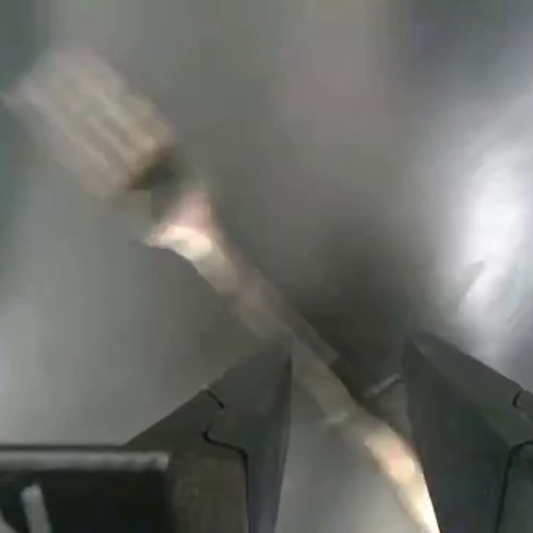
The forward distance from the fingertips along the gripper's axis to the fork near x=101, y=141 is 5 centimeters.
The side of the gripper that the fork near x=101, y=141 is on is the left.
